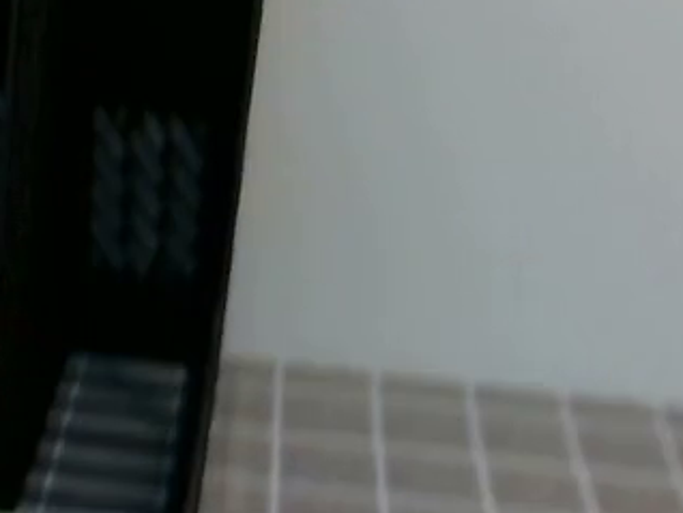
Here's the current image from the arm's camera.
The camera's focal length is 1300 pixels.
depth reading for the stand at column 155, row 91	544 mm.
straight-line distance the stand at column 155, row 91 to the spot at pixel column 471, row 1	140 mm.
depth reading for the spot at pixel column 129, row 488	537 mm.
the spot at pixel column 623, row 380 depth	664 mm.
the spot at pixel column 469, row 400 depth from viewpoint	647 mm.
point-to-point distance the spot at pixel column 469, row 400–the spot at pixel column 310, row 320	88 mm.
depth at the spot at pixel column 544, row 209	613 mm.
